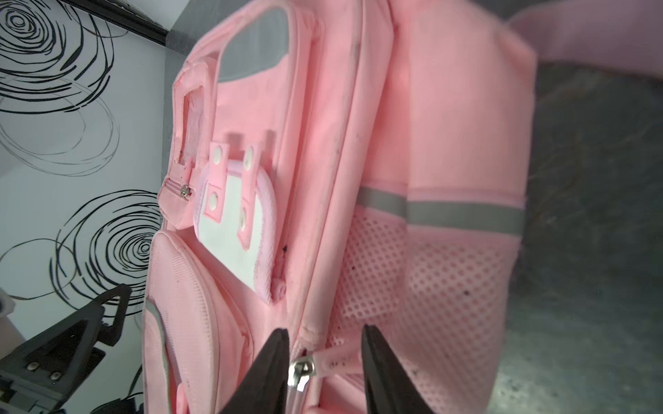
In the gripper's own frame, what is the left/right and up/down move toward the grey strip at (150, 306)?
left: 18.2cm, then down: 11.4cm

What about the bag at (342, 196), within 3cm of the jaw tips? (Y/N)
N

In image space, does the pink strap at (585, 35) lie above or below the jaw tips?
above

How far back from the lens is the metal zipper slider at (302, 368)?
10.3cm

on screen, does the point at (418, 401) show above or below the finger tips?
below

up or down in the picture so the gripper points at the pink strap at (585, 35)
up

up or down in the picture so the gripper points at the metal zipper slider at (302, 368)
down

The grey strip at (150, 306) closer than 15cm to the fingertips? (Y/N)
N

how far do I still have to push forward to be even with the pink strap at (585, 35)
6.1cm

